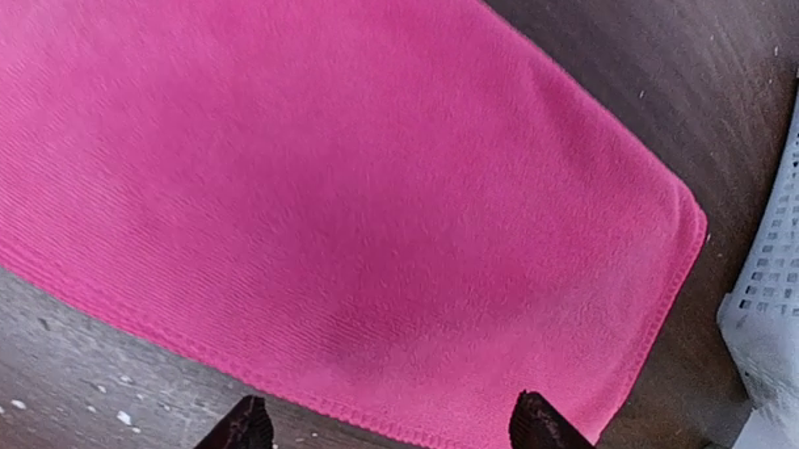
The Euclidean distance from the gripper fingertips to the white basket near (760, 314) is twenty-four centimetres.
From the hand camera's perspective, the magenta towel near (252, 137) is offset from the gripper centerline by five centimetres up.
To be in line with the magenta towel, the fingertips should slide four centimetres to the left.
